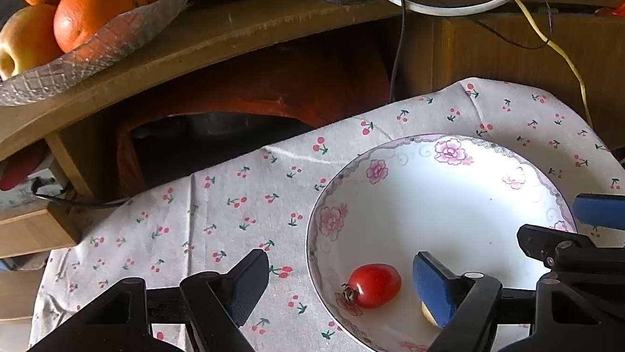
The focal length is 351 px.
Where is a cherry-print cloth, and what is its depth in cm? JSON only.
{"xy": [232, 199], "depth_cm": 29.8}
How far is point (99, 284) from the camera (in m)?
0.24
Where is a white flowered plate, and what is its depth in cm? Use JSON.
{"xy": [442, 212], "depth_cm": 25.2}
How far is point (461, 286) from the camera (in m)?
0.10
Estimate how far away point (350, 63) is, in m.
0.45
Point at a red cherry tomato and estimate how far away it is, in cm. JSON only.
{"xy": [374, 285], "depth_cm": 19.4}
